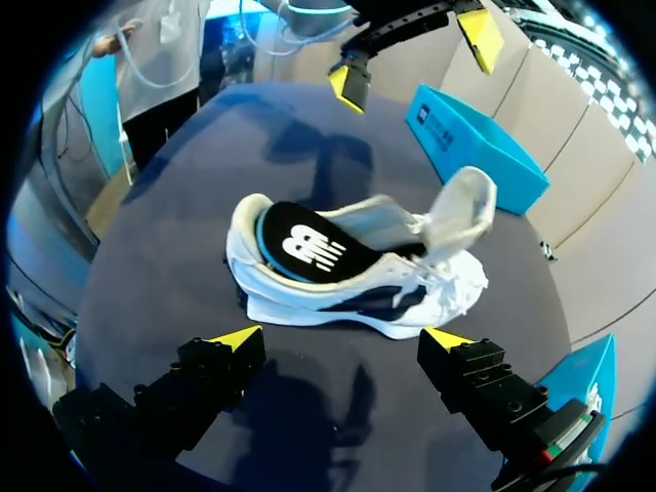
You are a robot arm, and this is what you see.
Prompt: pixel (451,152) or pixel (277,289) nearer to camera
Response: pixel (277,289)

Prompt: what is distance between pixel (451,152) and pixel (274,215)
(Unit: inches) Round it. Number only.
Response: 16

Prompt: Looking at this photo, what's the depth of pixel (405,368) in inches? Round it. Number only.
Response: 8

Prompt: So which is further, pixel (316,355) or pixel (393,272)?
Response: pixel (316,355)

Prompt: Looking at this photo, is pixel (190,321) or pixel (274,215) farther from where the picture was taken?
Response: pixel (190,321)

